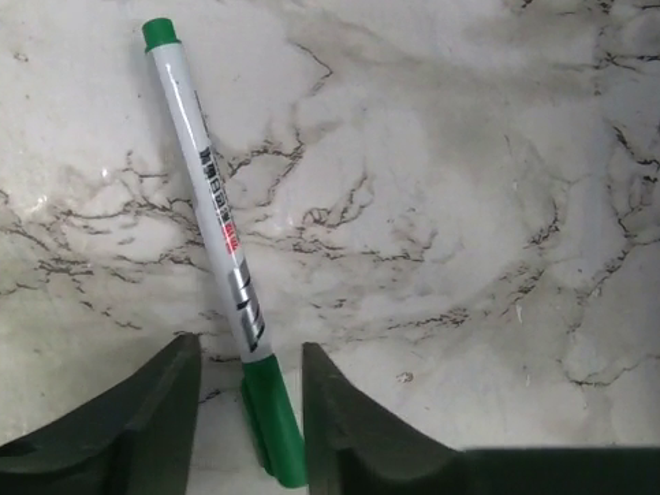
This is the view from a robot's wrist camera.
- how far ahead along the gripper direction is the green cap at (159, 32)
- 7.1 cm
- How far across, left or right, is the green cap at (159, 32) from the jaws?
- left 2.4 cm
- How much space is there between your fingertips and the marker at (278, 438)?
- 3.3 cm
